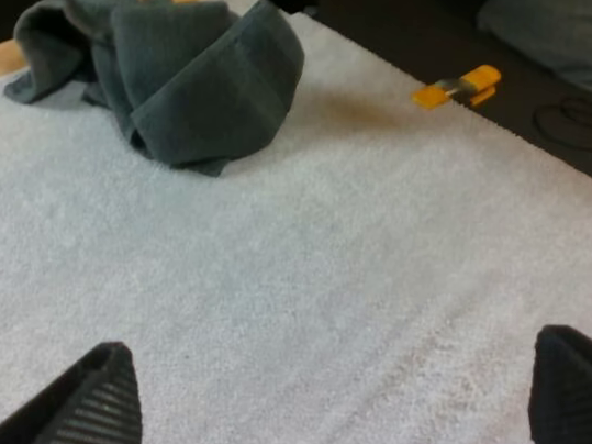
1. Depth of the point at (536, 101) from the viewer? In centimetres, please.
116.4
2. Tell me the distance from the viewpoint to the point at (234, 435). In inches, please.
16.2
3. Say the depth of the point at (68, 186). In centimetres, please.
53.8
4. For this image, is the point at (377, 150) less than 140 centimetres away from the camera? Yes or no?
Yes.
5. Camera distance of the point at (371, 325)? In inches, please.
18.9
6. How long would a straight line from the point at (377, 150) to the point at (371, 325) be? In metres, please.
0.203
